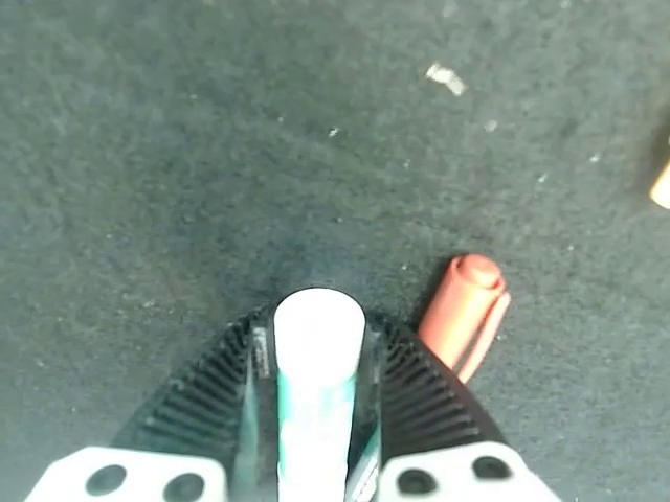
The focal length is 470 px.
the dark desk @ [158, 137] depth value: 11.1 cm.
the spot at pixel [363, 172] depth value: 11.2 cm.
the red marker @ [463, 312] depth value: 12.5 cm.
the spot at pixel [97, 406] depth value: 16.5 cm.
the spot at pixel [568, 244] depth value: 11.8 cm.
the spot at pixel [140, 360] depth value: 15.2 cm.
